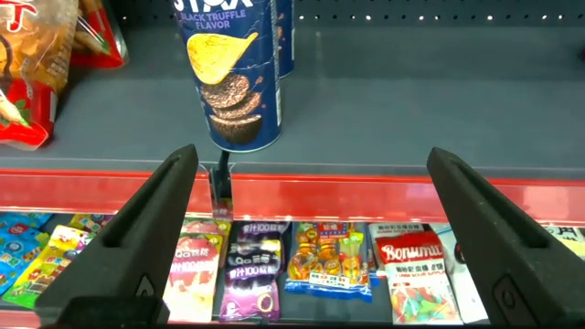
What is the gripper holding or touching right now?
The gripper doesn't appear to be holding anything; its jaws are open.

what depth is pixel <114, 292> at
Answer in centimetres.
6.5 cm.

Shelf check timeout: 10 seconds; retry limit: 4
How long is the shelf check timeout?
The shelf check timeout is 10 seconds.

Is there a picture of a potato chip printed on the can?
Yes, a yellow chip is printed on its front.

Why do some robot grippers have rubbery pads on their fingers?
Rubbery pads add friction, so objects are less likely to slip out.

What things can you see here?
Blue cans, colorful snack packets, shelves with red edges, gripper fingers

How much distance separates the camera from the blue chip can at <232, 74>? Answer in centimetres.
20.9 cm.

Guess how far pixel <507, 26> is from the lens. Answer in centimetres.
44.0 cm.

